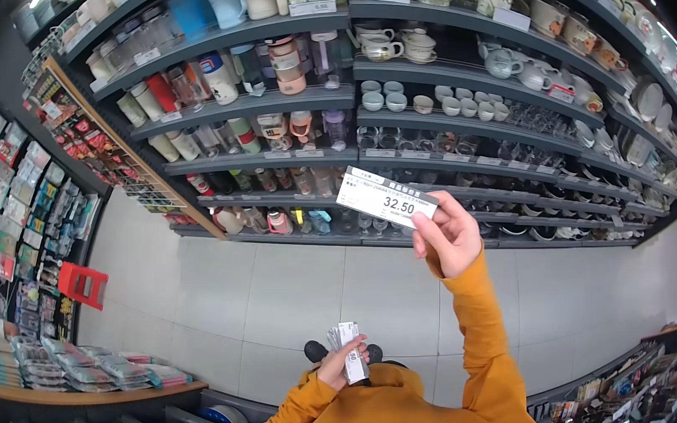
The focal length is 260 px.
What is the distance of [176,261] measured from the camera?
173.0 cm

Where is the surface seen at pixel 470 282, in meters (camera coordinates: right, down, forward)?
(0.143, 0.074, 0.245)

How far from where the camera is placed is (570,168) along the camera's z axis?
2.661ft

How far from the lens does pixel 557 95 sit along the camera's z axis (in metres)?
0.496

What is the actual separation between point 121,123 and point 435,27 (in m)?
1.192

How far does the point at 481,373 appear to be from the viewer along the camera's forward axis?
297 mm

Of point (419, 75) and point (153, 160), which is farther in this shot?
point (153, 160)

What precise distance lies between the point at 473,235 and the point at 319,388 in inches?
13.85

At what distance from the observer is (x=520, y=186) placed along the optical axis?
0.994 metres

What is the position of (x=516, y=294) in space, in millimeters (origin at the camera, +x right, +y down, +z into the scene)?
(1530, 677, 1741)

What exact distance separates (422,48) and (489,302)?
1.891 ft

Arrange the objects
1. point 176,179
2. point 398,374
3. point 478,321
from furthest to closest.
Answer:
point 176,179 > point 398,374 > point 478,321

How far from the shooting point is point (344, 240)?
1594mm

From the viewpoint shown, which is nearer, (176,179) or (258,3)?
(258,3)

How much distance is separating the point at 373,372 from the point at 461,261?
18.51 inches

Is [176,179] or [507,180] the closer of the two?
[507,180]

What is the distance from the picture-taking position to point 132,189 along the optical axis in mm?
1114

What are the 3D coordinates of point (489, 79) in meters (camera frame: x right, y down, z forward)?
(0.412, -0.362, 0.547)

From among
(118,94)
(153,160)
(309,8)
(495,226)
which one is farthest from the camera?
(495,226)

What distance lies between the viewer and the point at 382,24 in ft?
1.888

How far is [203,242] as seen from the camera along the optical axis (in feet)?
5.709

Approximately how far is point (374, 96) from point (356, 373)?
71.7cm

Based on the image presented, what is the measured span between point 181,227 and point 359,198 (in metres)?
1.896
